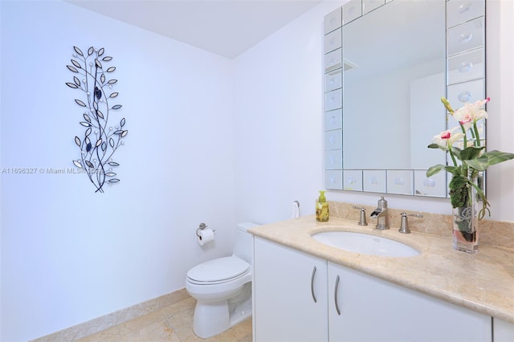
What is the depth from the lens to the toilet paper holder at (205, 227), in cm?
214.3
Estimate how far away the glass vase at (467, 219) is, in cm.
86.6
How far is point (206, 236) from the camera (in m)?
2.08
